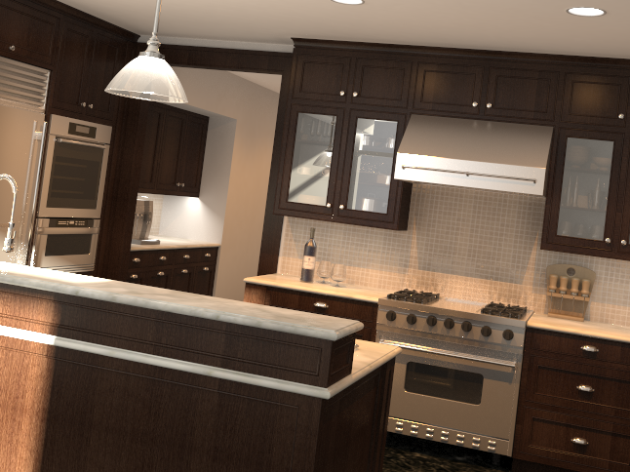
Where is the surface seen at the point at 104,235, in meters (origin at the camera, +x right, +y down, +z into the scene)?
(-1.62, -0.01, 6.68)

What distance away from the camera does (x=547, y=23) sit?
4.60m

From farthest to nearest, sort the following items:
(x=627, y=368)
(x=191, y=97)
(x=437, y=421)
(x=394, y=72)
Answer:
(x=191, y=97)
(x=394, y=72)
(x=437, y=421)
(x=627, y=368)

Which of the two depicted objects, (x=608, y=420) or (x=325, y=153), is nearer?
(x=608, y=420)

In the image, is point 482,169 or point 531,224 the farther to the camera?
point 531,224

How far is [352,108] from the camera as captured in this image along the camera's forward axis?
5.86 m

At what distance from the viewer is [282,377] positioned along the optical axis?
2825 mm

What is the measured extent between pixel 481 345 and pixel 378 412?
1816 mm

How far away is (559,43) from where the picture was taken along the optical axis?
507 centimetres

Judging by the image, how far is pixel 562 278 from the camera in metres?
5.61

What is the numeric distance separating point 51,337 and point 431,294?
10.7 ft

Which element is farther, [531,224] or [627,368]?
[531,224]

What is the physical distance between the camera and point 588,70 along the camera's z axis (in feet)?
17.6

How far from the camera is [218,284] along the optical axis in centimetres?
875

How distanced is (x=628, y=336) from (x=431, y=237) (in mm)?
1502

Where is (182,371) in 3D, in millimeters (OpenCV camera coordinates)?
(-441, 448, 2935)

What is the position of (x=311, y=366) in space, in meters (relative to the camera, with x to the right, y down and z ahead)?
(-0.01, 0.41, 2.80)

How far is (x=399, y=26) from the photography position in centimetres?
516

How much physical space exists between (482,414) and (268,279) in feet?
5.35

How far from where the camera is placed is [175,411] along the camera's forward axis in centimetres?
296

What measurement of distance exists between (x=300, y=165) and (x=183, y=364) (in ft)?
10.6

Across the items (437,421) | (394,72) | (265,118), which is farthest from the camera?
(265,118)

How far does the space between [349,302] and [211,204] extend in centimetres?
346
